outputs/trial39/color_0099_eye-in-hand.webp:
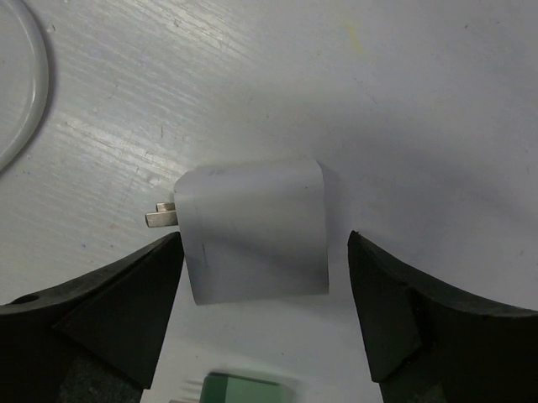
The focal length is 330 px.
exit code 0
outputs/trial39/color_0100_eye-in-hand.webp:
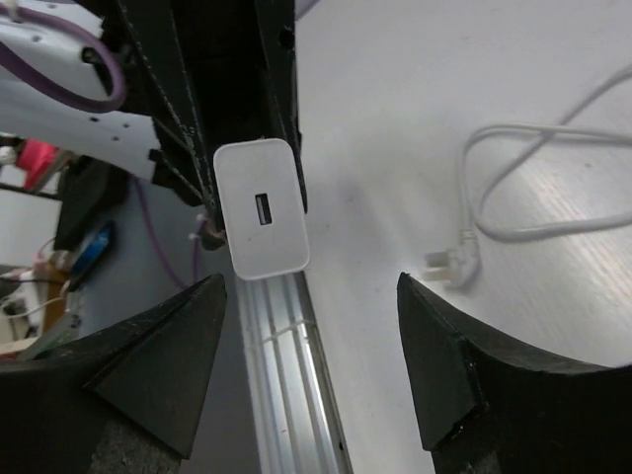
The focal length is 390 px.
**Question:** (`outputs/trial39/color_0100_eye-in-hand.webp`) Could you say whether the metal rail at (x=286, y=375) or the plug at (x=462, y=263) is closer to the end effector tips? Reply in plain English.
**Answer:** Closest is the plug.

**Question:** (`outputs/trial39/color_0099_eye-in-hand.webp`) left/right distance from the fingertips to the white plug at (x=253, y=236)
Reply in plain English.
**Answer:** Close to 0.3 cm left.

